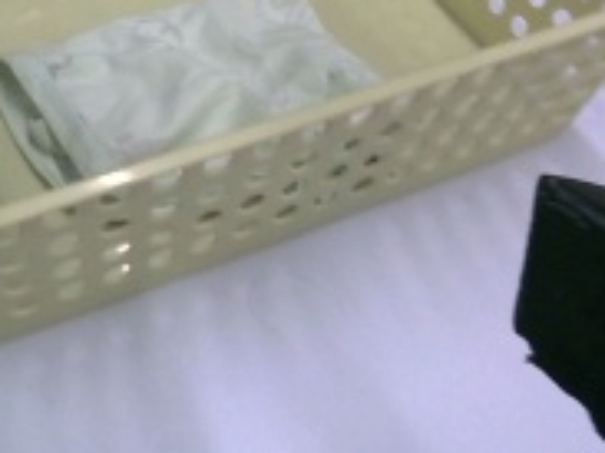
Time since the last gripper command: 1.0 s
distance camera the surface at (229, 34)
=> Approx. 28.5 centimetres.
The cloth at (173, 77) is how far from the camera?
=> Approx. 26.1 centimetres.
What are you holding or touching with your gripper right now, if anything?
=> Nothing that I can see
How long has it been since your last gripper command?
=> 1.0 s
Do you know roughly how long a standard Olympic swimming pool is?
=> 50 metres
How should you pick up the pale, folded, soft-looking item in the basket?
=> Pinch a raised fold gently
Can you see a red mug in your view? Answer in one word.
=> No
